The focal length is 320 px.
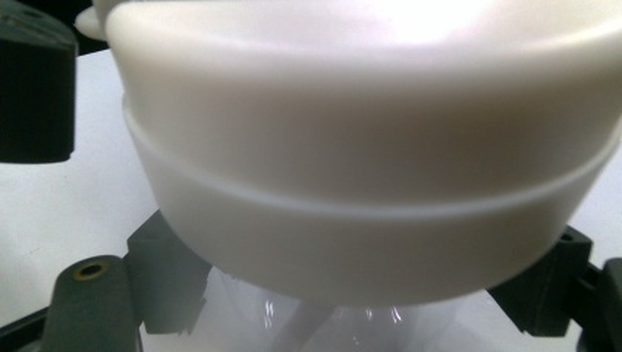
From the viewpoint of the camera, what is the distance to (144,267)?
0.07 meters

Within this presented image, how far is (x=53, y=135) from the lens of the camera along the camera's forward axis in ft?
0.20

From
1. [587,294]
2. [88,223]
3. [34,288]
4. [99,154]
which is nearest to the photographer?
[587,294]

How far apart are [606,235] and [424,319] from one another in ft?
0.38

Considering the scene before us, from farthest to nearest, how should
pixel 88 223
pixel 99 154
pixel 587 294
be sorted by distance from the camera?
pixel 99 154
pixel 88 223
pixel 587 294

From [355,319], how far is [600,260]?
123 mm

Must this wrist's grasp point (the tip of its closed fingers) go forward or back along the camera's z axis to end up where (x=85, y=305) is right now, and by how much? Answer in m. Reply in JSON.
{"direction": "back", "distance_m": 0.062}

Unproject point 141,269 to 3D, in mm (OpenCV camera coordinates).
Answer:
(-35, 19, 66)

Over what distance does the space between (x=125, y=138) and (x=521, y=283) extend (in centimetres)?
24.4

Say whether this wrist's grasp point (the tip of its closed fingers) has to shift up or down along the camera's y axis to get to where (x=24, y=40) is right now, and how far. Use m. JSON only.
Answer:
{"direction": "up", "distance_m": 0.029}

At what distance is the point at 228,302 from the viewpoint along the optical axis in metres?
0.13

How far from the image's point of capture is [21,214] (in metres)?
0.17

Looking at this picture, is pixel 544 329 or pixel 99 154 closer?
pixel 544 329

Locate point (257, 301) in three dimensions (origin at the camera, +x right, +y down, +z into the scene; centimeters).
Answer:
(-2.2, 5.3, 13.5)

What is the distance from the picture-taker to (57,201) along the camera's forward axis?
0.586 feet

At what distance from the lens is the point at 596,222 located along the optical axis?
16.9cm

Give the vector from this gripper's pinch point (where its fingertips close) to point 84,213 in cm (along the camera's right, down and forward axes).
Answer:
(-13.2, 1.4, 6.0)

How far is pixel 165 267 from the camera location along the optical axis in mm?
68

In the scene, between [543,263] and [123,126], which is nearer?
[543,263]

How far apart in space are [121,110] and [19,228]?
124 mm

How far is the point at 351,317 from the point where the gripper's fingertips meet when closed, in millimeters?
55

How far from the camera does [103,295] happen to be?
0.175 feet

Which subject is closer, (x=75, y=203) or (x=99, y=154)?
(x=75, y=203)

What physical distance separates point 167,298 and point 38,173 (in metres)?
0.19

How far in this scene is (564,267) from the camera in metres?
0.07

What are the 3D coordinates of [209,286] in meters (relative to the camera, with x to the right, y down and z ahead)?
(-0.045, 0.049, 0.141)
